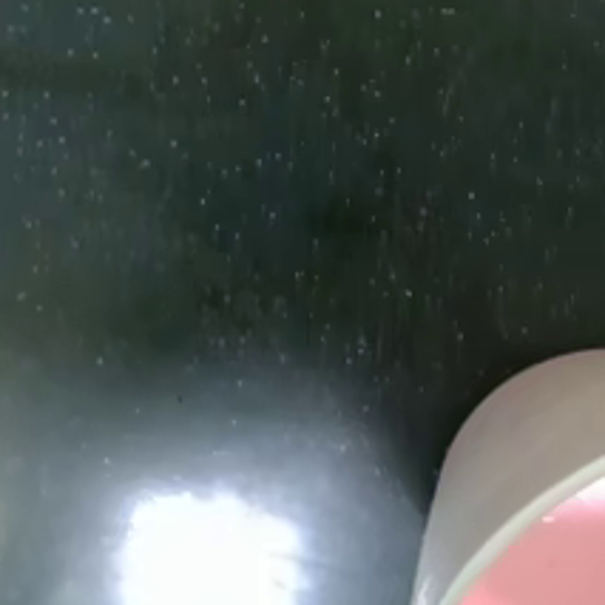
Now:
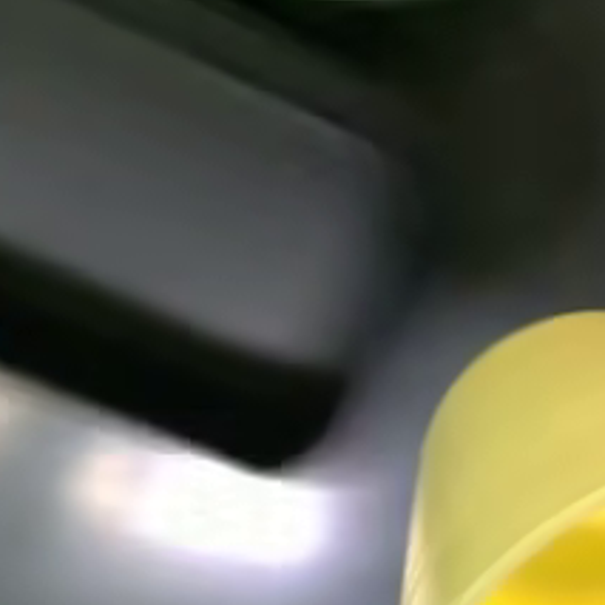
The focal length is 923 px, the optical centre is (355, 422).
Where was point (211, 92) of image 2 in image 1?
out of view
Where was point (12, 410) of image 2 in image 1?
out of view
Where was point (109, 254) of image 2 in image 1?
out of view
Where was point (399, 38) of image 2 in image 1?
out of view
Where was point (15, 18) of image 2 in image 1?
out of view
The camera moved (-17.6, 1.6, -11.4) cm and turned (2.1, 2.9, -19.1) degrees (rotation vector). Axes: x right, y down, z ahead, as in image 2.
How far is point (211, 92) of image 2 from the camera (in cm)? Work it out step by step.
Match in image 1: out of view, so can't triangulate
Depth ≈ 21.9 cm
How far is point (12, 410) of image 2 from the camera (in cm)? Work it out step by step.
Match in image 1: out of view, so can't triangulate
Depth ≈ 23.5 cm
